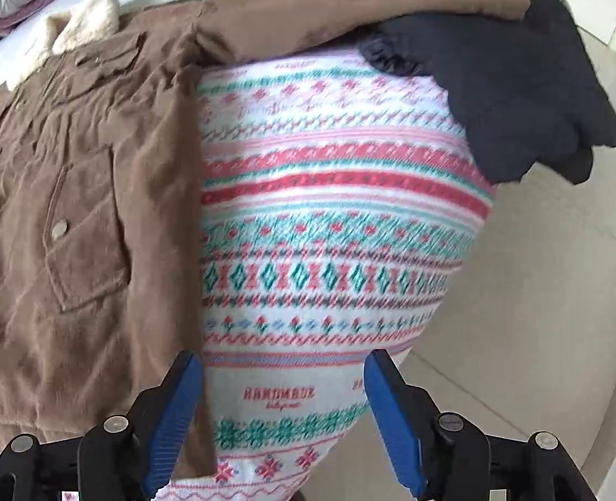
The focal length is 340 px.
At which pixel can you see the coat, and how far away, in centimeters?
[49, 223], 21.6 centimeters

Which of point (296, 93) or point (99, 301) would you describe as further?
point (296, 93)

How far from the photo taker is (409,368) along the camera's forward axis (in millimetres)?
589

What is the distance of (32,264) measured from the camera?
0.198 metres

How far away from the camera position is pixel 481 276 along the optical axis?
0.650m

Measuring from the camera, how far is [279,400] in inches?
6.83

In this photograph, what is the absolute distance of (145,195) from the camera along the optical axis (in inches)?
7.95

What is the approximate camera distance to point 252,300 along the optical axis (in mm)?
189

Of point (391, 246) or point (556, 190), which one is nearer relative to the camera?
point (391, 246)

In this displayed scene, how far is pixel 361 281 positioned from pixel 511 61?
0.671 ft

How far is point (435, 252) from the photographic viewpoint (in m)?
0.221

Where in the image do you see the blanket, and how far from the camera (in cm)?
(328, 239), 20.2 cm

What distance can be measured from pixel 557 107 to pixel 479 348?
20.38 inches

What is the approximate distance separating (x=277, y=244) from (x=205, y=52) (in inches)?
9.04

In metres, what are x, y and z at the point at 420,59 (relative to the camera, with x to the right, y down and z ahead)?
(0.100, -0.165, 0.256)

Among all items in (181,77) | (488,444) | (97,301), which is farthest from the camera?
(181,77)

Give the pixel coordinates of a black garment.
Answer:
(506, 89)

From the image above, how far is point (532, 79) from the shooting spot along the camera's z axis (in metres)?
0.195

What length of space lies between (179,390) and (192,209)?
5.78 inches

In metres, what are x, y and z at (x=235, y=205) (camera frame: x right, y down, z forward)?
(-0.048, -0.030, 0.225)
